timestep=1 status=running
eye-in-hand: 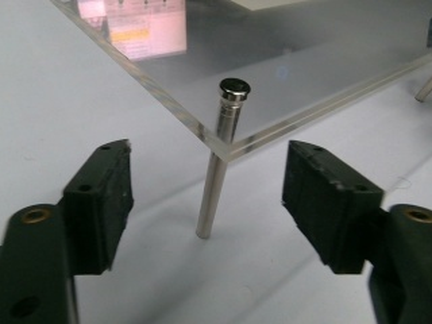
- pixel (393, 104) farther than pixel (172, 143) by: 7.9 centimeters
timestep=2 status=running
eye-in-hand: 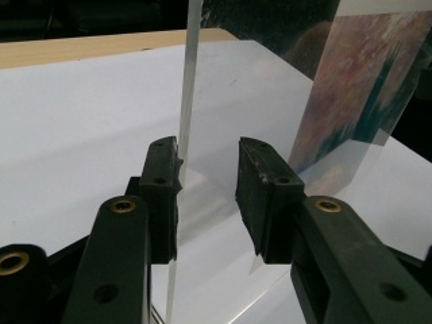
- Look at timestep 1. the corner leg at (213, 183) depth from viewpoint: 9.6 centimeters
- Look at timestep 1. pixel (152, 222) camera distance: 11.8 centimeters
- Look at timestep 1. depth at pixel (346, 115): 20.0 centimeters
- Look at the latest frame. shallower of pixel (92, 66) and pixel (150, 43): pixel (92, 66)
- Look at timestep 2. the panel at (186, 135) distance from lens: 9.5 centimeters
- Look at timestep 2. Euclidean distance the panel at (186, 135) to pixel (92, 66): 37.8 centimeters
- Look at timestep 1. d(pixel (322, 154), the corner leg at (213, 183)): 3.4 centimeters
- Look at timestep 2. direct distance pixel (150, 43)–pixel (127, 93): 20.7 centimeters
